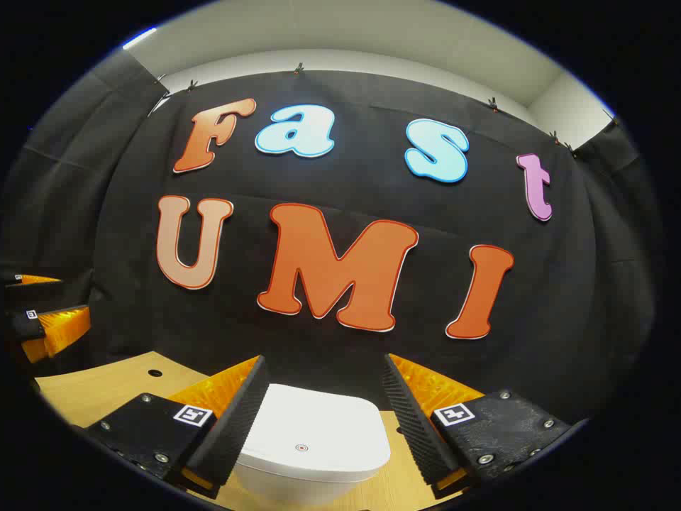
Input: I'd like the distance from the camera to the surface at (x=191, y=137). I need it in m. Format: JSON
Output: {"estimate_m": 0.570}
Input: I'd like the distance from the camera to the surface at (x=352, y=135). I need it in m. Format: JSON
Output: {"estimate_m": 0.544}
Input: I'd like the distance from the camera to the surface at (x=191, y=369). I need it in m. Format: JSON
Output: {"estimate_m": 0.576}
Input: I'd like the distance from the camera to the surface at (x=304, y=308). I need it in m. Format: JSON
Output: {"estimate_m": 0.552}
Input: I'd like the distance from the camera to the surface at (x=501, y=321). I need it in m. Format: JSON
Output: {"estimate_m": 0.508}
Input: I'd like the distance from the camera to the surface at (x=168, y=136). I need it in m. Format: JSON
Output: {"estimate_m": 0.568}
